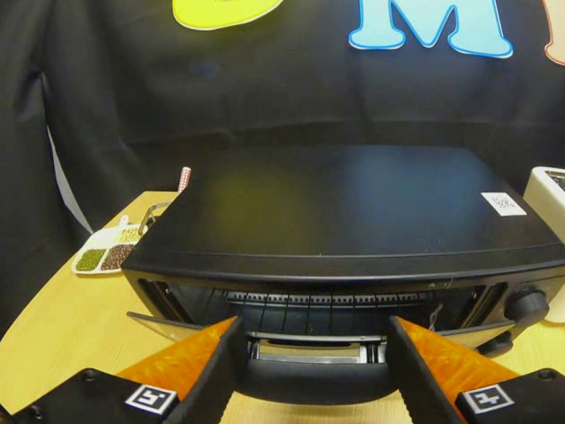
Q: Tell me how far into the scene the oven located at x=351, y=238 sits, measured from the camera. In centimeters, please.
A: 18.2 centimeters
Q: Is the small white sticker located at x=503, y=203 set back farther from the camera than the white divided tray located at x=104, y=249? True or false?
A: False
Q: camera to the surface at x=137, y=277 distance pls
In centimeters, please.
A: 18.5 centimeters
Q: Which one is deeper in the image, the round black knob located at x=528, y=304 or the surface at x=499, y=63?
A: The surface at x=499, y=63
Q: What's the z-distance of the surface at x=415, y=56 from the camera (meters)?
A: 0.454 meters
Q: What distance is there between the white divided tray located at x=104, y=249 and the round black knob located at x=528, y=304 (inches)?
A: 23.6 inches
